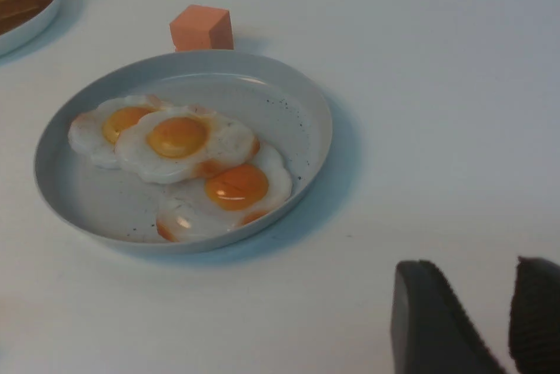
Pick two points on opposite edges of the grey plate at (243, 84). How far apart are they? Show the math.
Physical size ~ 18.1 cm
Edge pixels: (34, 163), (331, 142)
Size in the image = sqrt((331 - 34)**2 + (163 - 142)**2) = 298 px
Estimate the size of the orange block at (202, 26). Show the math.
Physical size ~ 4.7 cm
Edge pixels: (170, 28), (230, 26)
Size in the image = sqrt((230 - 170)**2 + (28 - 26)**2) = 60 px
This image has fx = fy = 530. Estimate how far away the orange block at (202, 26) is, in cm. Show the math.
Distance from the camera = focal length * physical size / size in the image = 530 * 4.7 / 60 = 41.5 cm
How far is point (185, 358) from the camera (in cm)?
24.7
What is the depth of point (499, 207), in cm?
29.4
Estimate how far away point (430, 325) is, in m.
0.088
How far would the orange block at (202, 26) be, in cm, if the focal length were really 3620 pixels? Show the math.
Distance from the camera = focal length * physical size / size in the image = 3620 * 4.7 / 60 = 283.6 cm
